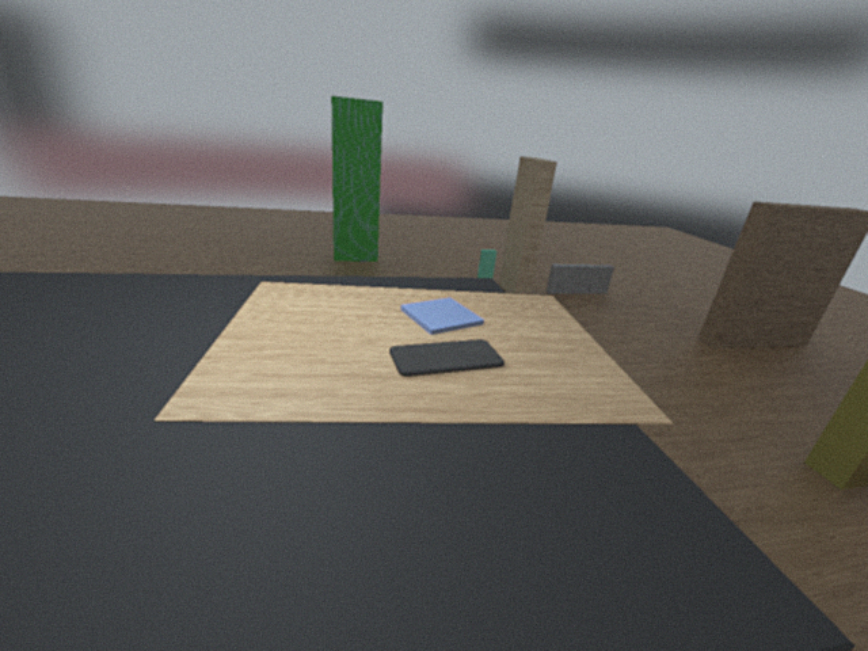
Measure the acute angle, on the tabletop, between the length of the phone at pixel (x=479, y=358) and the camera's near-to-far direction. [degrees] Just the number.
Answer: 69
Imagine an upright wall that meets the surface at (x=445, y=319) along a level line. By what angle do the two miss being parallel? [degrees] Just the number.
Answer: 89
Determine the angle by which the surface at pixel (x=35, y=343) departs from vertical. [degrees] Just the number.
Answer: 90
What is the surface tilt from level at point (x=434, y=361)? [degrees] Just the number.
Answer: 0
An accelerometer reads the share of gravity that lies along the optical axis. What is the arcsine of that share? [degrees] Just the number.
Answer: 25
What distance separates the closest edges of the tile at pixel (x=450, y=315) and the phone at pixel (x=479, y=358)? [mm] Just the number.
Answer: 37
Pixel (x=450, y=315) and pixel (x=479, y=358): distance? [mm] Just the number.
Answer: 144
